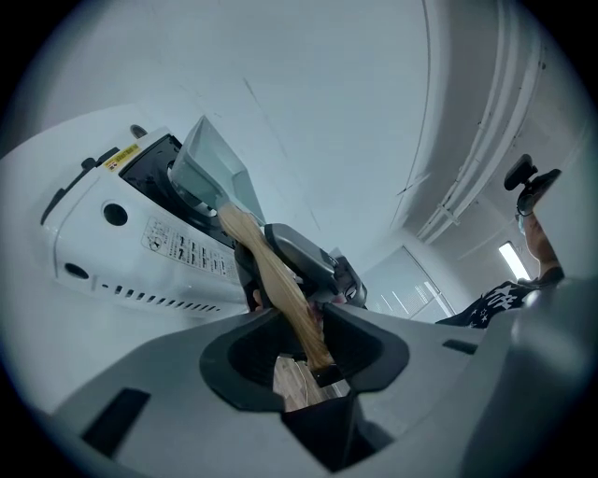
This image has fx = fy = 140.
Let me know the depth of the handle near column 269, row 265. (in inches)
3.8 in.
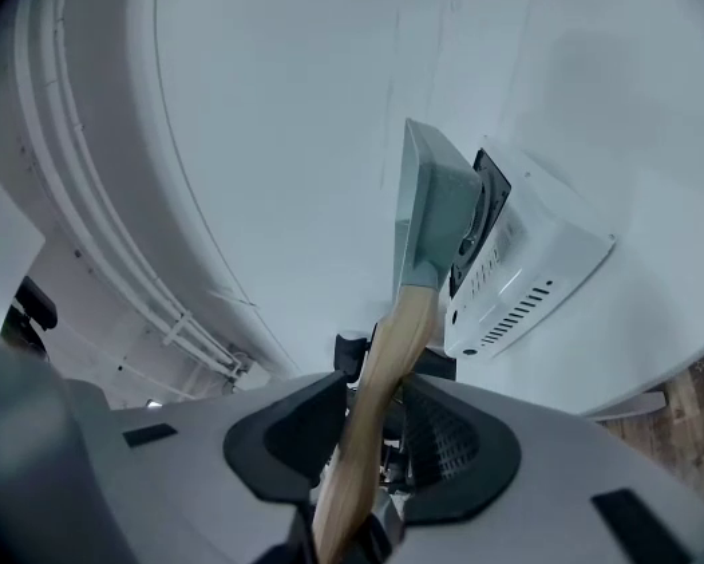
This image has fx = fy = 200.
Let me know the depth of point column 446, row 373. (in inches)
36.0 in.
